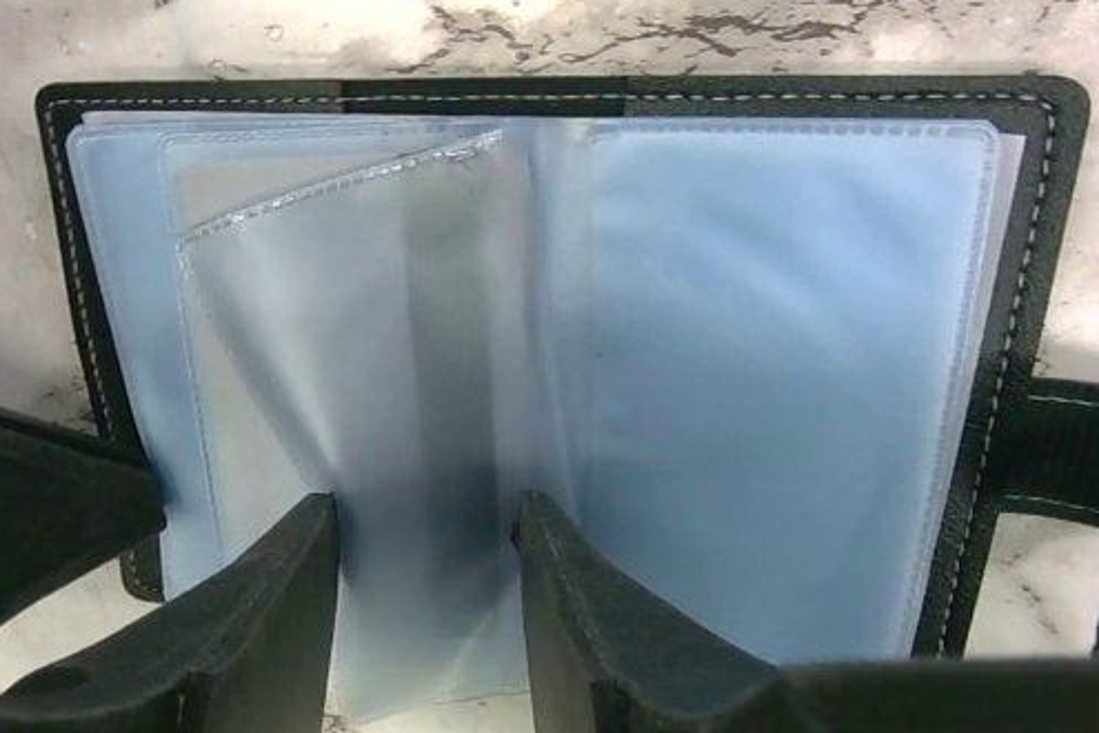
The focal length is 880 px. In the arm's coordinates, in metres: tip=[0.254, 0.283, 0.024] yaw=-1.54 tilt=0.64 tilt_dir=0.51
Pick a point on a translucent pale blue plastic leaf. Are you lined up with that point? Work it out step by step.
Translucent pale blue plastic leaf: at (416, 418)
Going straight down, the gripper lands at: (430, 515)
Error right in the image: about 0.000 m
Error up in the image: about 0.018 m
Image right, in the arm's axes = (cos(yaw), sin(yaw)) = (cos(-1.54), sin(-1.54)) = (0.031, -1.000)
Image up, in the arm's axes = (-sin(yaw), cos(yaw)) = (1.000, 0.031)
Move = error right * image right + error up * image up = 0.000 * (0.031, -1.000) + 0.018 * (1.000, 0.031) = (0.018, 0.001) m
Target = tip + move = (0.254, 0.283) + (0.018, 0.001) = (0.272, 0.284) m
Distance to move = sqrt(0.018^2 + 0.001^2) = 0.018 m
Lined up (within 0.02 m)? 0.018 < 0.02, so yes
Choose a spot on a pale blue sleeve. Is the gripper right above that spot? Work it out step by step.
Pale blue sleeve: at (416, 340)
Going straight down, the gripper lands at: (430, 515)
Error right in the image: about 0.000 m
Error up in the image: about 0.031 m
Image right, in the arm's axes = (cos(yaw), sin(yaw)) = (cos(-1.54), sin(-1.54)) = (0.031, -1.000)
Image up, in the arm's axes = (-sin(yaw), cos(yaw)) = (1.000, 0.031)
Move = error right * image right + error up * image up = 0.000 * (0.031, -1.000) + 0.031 * (1.000, 0.031) = (0.031, 0.001) m
Target = tip + move = (0.254, 0.283) + (0.031, 0.001) = (0.285, 0.284) m
Distance to move = sqrt(0.031^2 + 0.001^2) = 0.031 m
Lined up (within 0.02 m)? 0.031 >= 0.02, so no
